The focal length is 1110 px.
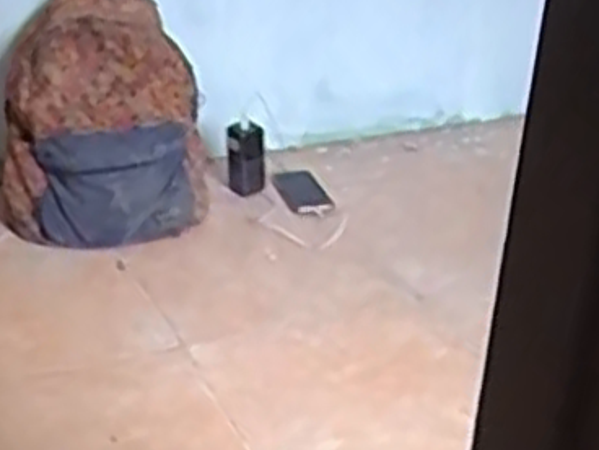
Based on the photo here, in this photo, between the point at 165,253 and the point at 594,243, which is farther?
the point at 165,253

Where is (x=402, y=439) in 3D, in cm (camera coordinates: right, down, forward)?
(13.9, 28.7, 149.1)

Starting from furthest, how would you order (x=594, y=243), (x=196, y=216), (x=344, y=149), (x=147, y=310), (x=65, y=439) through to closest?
1. (x=344, y=149)
2. (x=196, y=216)
3. (x=147, y=310)
4. (x=65, y=439)
5. (x=594, y=243)

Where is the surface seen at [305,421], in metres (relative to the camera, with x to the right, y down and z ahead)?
(0.007, 0.246, 1.394)

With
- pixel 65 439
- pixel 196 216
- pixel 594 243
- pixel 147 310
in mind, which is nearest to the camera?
pixel 594 243

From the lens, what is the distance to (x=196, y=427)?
1386 mm

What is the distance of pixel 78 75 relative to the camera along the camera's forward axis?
1731 millimetres

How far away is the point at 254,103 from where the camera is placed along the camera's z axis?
1.933 meters

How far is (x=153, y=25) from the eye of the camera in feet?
5.746

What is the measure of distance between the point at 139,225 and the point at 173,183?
0.087 metres

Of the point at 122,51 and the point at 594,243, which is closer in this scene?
the point at 594,243

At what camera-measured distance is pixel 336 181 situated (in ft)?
6.746

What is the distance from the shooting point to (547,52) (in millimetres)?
739

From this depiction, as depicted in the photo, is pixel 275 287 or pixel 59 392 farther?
pixel 275 287

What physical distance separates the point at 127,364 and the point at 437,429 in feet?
1.394

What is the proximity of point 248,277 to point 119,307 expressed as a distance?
0.225 meters

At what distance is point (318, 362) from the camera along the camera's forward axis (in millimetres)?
1602

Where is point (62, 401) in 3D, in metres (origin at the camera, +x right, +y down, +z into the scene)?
(-0.306, 0.228, 1.447)

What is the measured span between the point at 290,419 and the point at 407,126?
3.235ft

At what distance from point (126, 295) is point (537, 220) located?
3.306 ft

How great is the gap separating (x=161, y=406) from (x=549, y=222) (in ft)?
2.637

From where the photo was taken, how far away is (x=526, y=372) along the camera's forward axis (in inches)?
32.99

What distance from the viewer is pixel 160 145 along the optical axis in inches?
69.40
